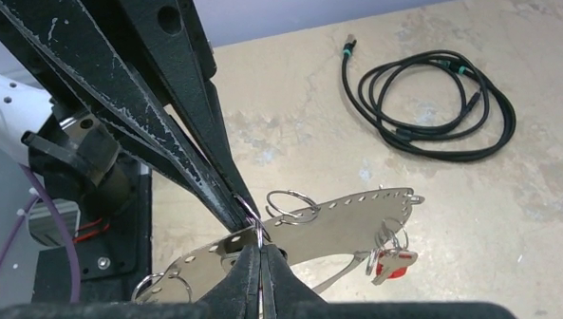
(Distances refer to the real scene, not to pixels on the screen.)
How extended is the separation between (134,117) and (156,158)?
4.0 cm

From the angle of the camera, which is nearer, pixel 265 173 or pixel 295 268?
pixel 295 268

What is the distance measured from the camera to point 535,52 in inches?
23.05

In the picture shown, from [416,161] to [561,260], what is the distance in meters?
0.174

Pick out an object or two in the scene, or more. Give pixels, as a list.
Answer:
- flat silver-grey metal keyring (341, 218)

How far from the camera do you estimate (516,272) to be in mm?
409

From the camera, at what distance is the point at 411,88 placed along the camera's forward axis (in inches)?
22.25

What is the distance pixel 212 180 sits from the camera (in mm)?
151

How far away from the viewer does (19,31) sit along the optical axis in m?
0.132

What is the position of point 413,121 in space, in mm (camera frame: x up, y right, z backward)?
(47, 167, -531)

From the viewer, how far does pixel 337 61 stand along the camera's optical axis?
2.008 ft

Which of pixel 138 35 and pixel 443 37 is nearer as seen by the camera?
pixel 138 35

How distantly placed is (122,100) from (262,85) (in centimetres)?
46.8

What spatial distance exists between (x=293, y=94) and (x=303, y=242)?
0.415m

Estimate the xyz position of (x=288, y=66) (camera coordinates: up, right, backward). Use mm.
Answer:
(137, 9, -615)

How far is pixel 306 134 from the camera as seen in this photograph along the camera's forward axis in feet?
1.762

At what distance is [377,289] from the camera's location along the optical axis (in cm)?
41.2

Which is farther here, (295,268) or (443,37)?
(443,37)
